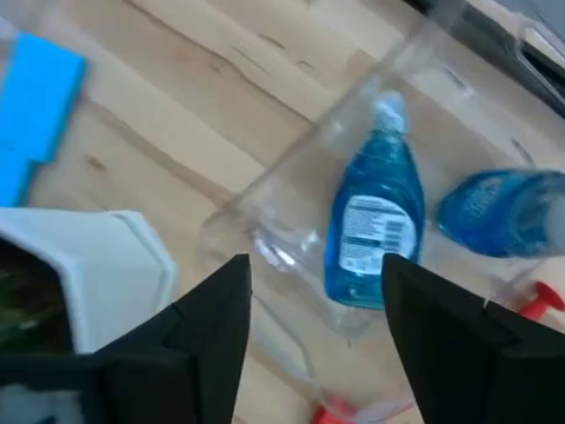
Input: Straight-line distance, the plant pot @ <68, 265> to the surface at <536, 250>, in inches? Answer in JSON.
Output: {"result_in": 10.3}
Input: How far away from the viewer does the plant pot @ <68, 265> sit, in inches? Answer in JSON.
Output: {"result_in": 8.8}
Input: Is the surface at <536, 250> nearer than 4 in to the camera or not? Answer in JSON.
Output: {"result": false}
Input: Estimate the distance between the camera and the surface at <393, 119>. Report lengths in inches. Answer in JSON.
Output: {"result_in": 11.7}
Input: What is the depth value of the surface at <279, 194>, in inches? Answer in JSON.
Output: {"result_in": 13.6}
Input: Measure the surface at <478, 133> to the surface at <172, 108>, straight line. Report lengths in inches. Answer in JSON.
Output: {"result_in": 10.6}
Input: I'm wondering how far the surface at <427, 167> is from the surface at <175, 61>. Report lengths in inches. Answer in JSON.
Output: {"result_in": 9.6}
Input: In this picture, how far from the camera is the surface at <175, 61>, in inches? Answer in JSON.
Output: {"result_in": 13.7}
